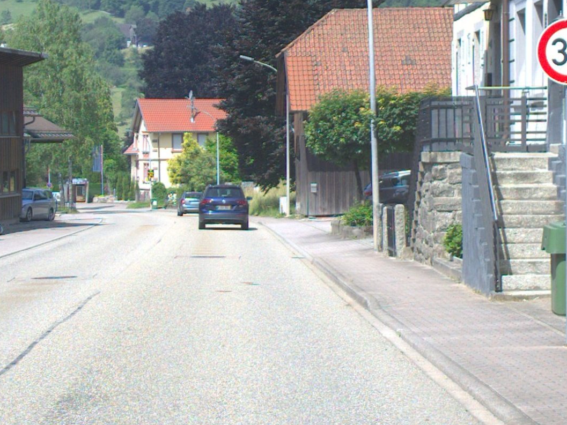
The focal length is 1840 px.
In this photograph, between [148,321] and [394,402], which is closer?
[394,402]

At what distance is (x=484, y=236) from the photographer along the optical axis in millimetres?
25861

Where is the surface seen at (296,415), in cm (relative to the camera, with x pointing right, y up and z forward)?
(9, -136, 1241)

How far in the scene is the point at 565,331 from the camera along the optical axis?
61.1 feet

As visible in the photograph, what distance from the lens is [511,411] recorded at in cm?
1271

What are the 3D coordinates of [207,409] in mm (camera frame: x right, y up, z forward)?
(-519, -1348, 12638)

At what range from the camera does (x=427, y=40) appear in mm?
79900

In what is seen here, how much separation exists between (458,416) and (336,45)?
6745cm

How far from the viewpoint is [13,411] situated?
12322 mm

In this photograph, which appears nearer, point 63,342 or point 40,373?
point 40,373

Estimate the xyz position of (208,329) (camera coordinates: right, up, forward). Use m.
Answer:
(-0.80, -1.24, 19.51)

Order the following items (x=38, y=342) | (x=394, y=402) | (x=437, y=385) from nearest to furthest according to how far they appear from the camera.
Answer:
(x=394, y=402)
(x=437, y=385)
(x=38, y=342)

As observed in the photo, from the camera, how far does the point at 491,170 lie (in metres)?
25.4

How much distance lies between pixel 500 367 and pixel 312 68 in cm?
6308

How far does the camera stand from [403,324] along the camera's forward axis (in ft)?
68.5

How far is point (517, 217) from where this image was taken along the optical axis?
2442 cm

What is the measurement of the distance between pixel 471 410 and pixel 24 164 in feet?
208

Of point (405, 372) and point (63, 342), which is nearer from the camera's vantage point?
point (405, 372)

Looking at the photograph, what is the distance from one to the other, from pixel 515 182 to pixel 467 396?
1174cm

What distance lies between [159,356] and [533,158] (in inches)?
409

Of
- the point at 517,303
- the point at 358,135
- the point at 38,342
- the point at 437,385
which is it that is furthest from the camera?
the point at 358,135

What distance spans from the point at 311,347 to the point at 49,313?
4.92m

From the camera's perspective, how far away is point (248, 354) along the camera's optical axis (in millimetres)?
16893
